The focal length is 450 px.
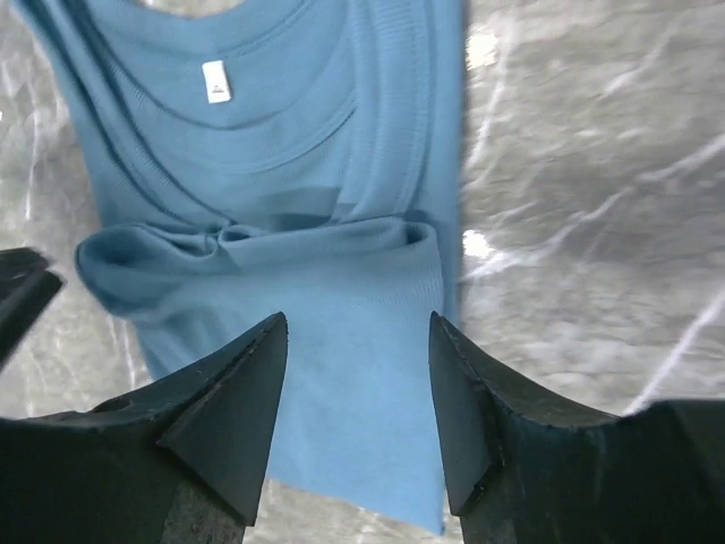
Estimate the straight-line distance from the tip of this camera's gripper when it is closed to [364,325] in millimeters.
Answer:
57

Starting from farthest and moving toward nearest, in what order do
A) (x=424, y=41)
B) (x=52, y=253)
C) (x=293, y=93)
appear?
(x=52, y=253) > (x=293, y=93) > (x=424, y=41)

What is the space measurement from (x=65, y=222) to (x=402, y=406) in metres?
0.245

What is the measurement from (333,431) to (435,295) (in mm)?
104

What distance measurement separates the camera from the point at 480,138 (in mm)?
167

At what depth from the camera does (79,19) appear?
0.698 ft

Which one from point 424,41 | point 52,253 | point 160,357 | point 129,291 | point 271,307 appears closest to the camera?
point 424,41

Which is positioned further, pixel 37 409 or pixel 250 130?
pixel 37 409

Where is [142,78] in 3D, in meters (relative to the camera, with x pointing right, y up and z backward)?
(-0.112, 0.094, -0.216)

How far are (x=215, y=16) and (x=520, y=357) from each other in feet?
0.648

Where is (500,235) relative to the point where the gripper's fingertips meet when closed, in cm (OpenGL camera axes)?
(5.7, 3.2, -2.9)

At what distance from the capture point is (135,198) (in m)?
0.243

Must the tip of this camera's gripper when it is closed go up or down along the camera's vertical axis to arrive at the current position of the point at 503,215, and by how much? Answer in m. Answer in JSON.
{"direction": "up", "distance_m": 0.040}

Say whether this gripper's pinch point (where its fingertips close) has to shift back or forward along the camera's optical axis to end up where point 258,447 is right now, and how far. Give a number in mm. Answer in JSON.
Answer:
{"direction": "back", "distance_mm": 36}

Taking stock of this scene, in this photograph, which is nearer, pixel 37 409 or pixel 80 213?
pixel 80 213

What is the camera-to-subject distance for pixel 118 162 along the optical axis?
9.44 inches

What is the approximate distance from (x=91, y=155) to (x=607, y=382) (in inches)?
11.20

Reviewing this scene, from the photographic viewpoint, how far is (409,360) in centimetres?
20.6

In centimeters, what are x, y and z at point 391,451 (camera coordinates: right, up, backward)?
(1.0, -9.5, -23.1)

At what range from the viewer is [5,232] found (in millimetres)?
318

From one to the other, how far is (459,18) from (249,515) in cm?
16.4

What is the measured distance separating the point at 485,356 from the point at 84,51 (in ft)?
0.785

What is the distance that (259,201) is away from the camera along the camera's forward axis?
8.53 inches

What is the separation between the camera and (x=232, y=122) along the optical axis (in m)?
0.206

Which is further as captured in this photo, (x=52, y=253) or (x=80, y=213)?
(x=52, y=253)

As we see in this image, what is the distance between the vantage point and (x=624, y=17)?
0.136 meters

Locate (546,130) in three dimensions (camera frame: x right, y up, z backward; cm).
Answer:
(6.2, 4.9, -15.7)
